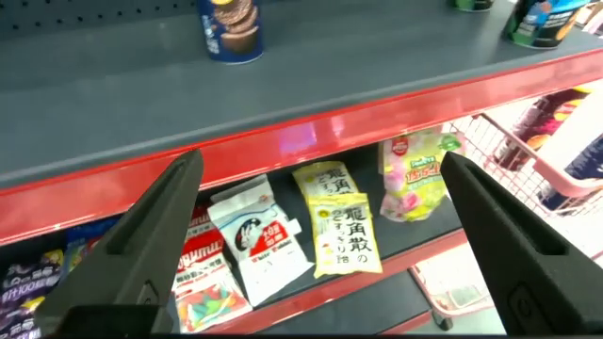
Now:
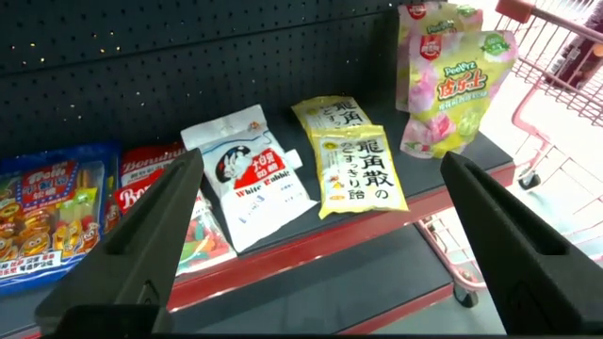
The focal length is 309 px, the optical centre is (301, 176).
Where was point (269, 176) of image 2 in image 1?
[276, 244]
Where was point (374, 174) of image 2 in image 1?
[357, 241]
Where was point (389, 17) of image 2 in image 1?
hidden
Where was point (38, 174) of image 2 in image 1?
[98, 242]
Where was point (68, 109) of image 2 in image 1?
hidden
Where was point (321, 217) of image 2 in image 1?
[316, 277]
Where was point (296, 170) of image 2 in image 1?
[296, 236]
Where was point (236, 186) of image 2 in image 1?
[250, 254]
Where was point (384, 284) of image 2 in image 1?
[372, 313]
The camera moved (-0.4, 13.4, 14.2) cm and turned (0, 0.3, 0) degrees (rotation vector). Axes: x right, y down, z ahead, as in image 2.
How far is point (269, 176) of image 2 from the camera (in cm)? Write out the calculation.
In image 1: (276, 244)
Lens distortion: small
Without the rotation = (276, 244) rotated by (0, -0.3, 0) degrees = (274, 244)
Disparity in y = 244 - 176 = 68 px
Pixels from centre = 244 - 176 = 68 px
Depth = (focal length · move down - pixels from centre · move ahead) / disparity = (309 · 13.4 - 68 · 14.2) / 68 = (4140.6 - 965.6) / 68 = 3175 / 68 = 46.7 cm
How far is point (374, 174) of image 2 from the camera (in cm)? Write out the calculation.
In image 1: (357, 241)
Lens distortion: small
Without the rotation = (357, 241) rotated by (0, -0.3, 0) degrees = (355, 241)
Disparity in y = 241 - 174 = 67 px
Pixels from centre = 241 - 176 = 65 px
Depth = (focal length · move down - pixels from centre · move ahead) / disparity = (309 · 13.4 - 65 · 14.2) / 67 = (4140.6 - 923) / 67 = 3217.6 / 67 = 48.0 cm
